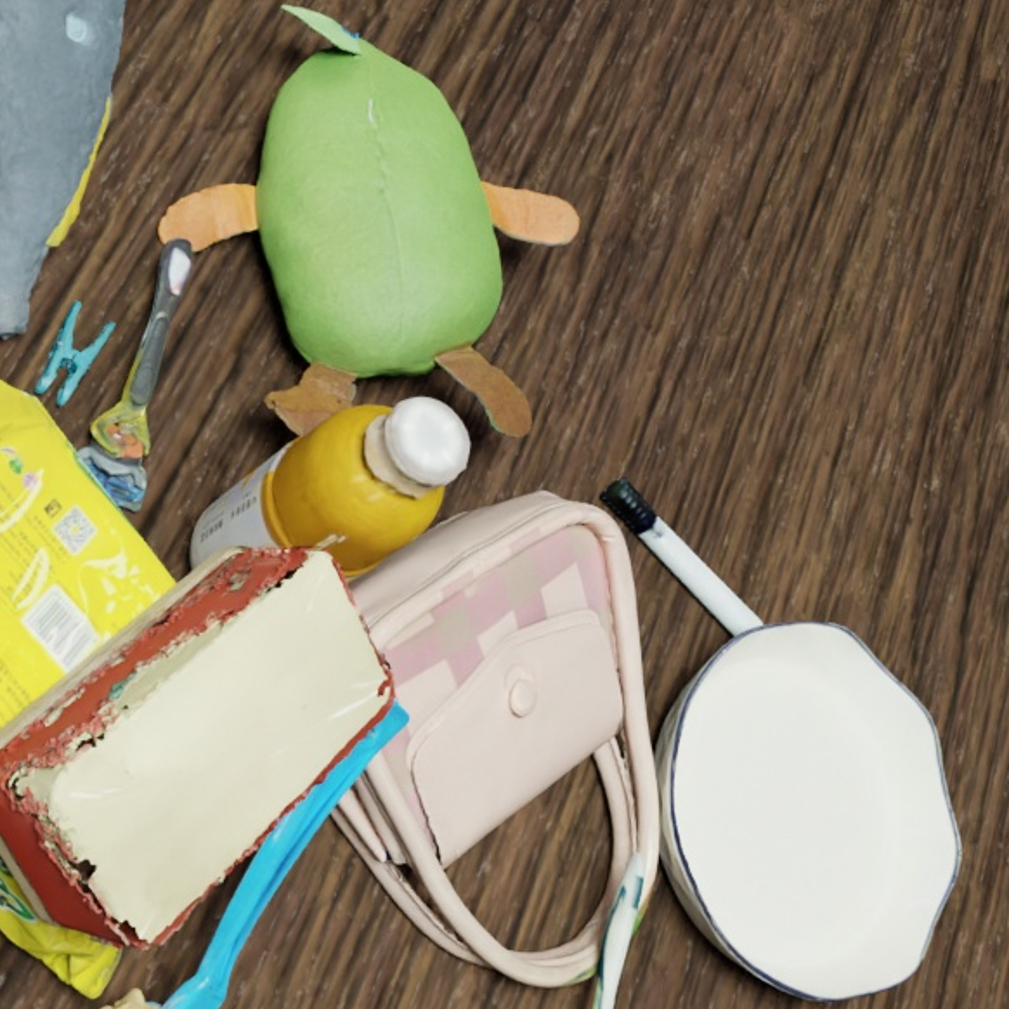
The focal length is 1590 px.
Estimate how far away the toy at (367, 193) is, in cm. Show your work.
Edge pixels: (162, 217), (530, 430)
Physical span ~ 22.4 cm
Span in the image = sqrt((530 - 162)**2 + (430 - 217)**2) = 425 px
Distance = focal length * physical span / span in the image = 1590 * 22.4 / 425 = 83.8 cm
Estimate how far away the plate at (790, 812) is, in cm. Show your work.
Edge pixels: (814, 622), (814, 1001)
Physical span ~ 21.0 cm
Span in the image = 1001 - 622 = 379 px
Distance = focal length * physical span / span in the image = 1590 * 21.0 / 379 = 88.1 cm
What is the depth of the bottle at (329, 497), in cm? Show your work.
Edge pixels: (190, 567), (436, 398)
Physical span ~ 13.4 cm
Span in the image = sqrt((436 - 190)**2 + (567 - 398)**2) = 298 px
Distance = focal length * physical span / span in the image = 1590 * 13.4 / 298 = 71.5 cm
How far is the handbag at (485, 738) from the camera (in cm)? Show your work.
Edge pixels: (485, 506), (541, 988)
Physical span ~ 24.3 cm
Span in the image = sqrt((541 - 485)**2 + (988 - 506)**2) = 485 px
Distance = focal length * physical span / span in the image = 1590 * 24.3 / 485 = 79.7 cm
